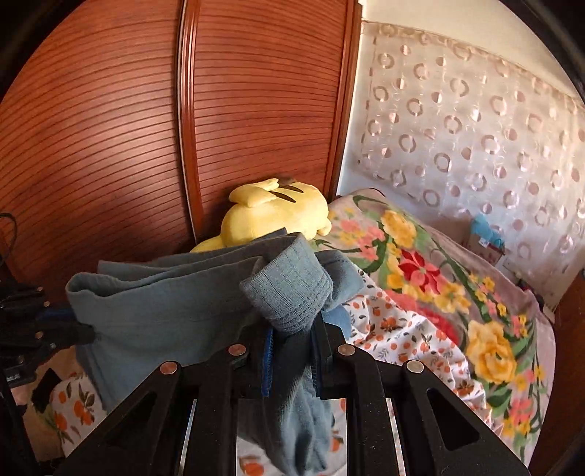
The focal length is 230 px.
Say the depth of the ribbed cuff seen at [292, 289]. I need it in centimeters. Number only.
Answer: 9.5
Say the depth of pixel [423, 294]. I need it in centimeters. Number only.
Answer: 60.9
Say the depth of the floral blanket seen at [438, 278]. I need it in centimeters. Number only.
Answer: 67.1
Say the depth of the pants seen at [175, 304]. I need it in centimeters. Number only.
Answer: 13.1
